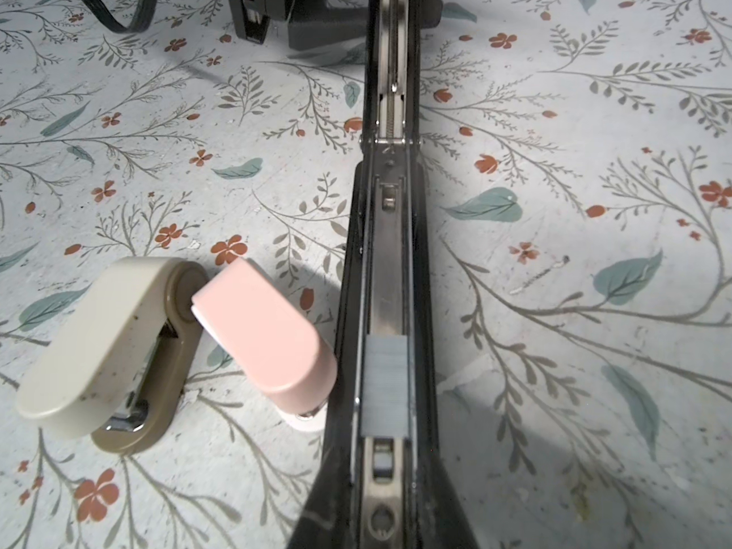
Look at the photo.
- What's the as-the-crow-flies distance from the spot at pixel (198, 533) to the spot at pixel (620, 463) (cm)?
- Around 13.4 cm, point to point.
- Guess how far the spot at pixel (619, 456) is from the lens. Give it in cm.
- The camera is 11.8 cm from the spot at pixel (619, 456).
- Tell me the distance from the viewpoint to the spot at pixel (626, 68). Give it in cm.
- Somewhere near 20.0 cm.
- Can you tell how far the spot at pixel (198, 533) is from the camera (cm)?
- 12.9 cm or so.
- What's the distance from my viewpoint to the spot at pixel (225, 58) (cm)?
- Close to 26.4 cm.
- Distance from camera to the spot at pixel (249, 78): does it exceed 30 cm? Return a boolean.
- False
